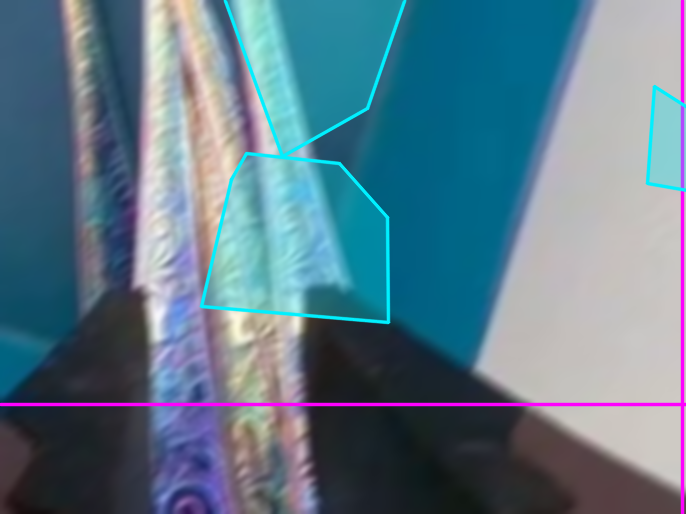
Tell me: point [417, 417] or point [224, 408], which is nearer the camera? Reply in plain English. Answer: Checking point [417, 417] against point [224, 408], the one with less depth is point [417, 417].
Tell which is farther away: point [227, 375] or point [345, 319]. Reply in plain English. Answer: Comparing how far point [227, 375] and point [345, 319] are from the camera, the farther is point [227, 375].
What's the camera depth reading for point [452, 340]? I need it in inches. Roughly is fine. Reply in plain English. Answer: The distance from the camera to point [452, 340] is 5 in.
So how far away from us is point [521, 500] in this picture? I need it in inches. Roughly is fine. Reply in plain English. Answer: From the viewpoint of this photo, point [521, 500] is 3 in away.
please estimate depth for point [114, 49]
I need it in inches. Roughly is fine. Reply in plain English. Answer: The camera sees point [114, 49] at a depth of 7 in.
